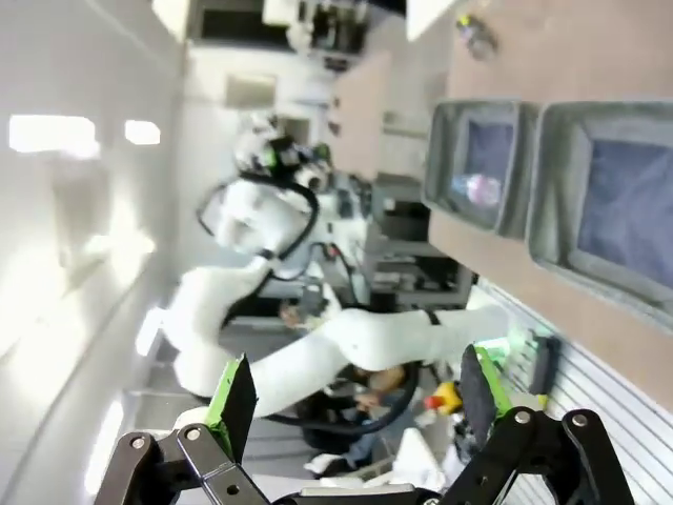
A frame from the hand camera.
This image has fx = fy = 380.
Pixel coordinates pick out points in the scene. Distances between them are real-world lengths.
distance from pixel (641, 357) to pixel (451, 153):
22.7 inches.
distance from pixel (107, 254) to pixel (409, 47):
129.6 inches.
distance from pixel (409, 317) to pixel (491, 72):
21.4 inches.
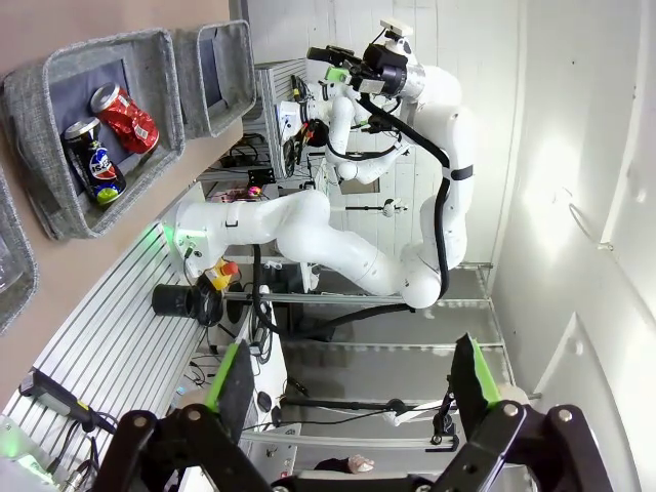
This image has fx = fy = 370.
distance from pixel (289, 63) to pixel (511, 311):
116.1 inches.
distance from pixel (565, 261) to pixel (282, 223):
90.1 inches.
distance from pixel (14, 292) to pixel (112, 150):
11.1 inches.
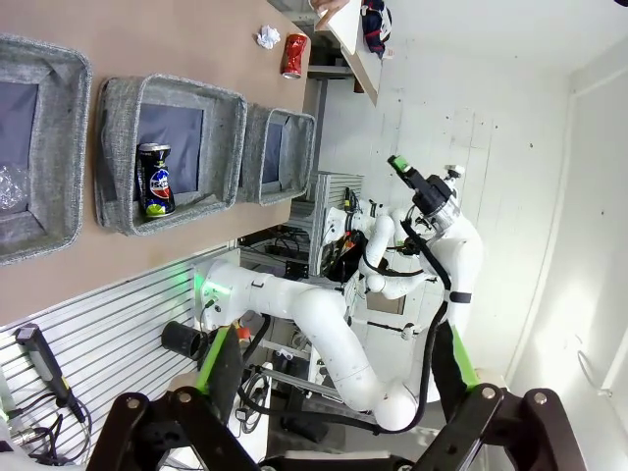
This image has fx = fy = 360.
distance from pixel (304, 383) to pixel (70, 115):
44.6 inches.
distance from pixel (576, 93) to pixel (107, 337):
149.1 inches.
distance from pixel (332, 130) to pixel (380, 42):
53.3 inches.
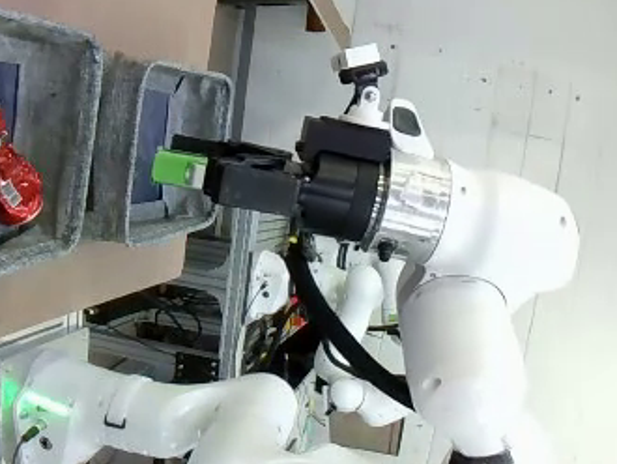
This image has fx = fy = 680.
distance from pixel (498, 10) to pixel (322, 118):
127.4 inches.
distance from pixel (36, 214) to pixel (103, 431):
16.7 inches.
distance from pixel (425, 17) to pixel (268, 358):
84.1 inches.
